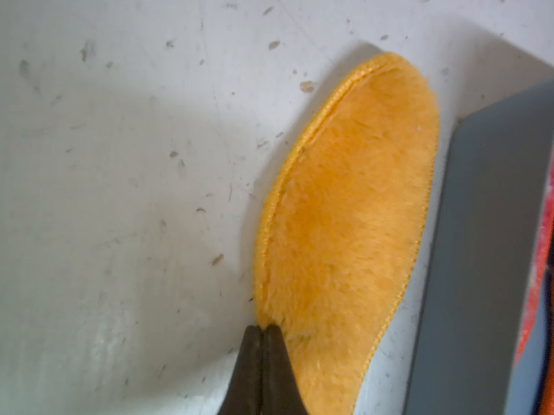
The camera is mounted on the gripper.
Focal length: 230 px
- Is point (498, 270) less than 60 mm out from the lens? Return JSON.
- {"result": false}
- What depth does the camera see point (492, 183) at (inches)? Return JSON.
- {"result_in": 4.1}
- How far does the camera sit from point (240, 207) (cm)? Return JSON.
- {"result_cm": 9.3}
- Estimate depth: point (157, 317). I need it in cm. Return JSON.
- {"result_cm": 8.5}
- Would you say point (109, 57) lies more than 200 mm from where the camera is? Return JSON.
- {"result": false}
